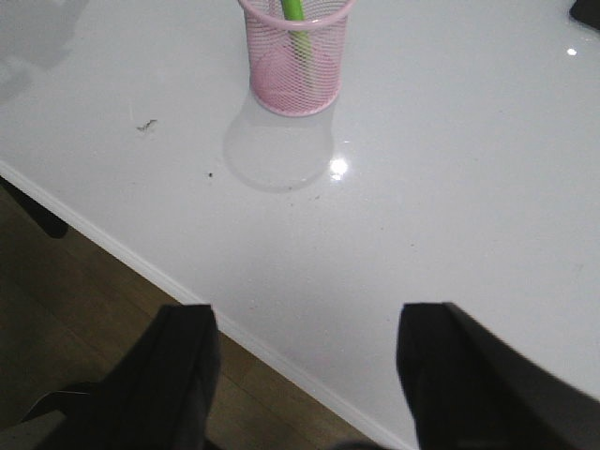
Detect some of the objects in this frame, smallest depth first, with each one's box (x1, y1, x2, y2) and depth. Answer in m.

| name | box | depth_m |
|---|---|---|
| black object | [37, 306, 219, 450] | 0.080 |
| black object | [398, 304, 600, 450] | 0.084 |
| green pen | [280, 0, 313, 87] | 0.343 |
| pink mesh pen holder | [238, 0, 355, 116] | 0.348 |

